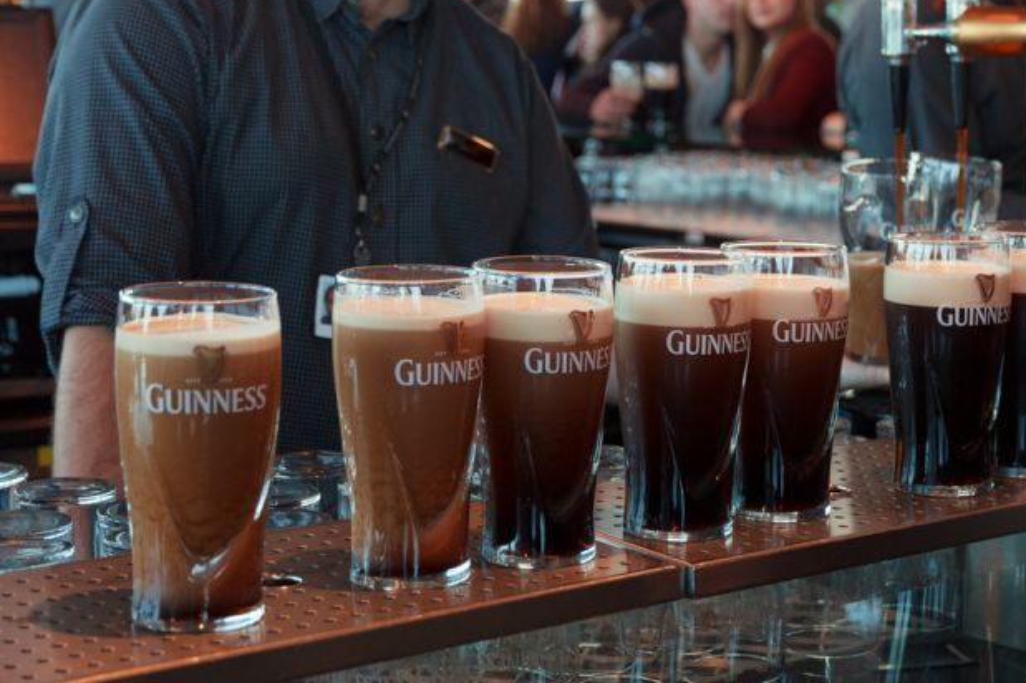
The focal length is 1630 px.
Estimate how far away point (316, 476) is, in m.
1.34
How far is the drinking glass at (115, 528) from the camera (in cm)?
119.4
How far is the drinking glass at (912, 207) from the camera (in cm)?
210.9
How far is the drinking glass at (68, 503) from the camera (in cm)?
128.6
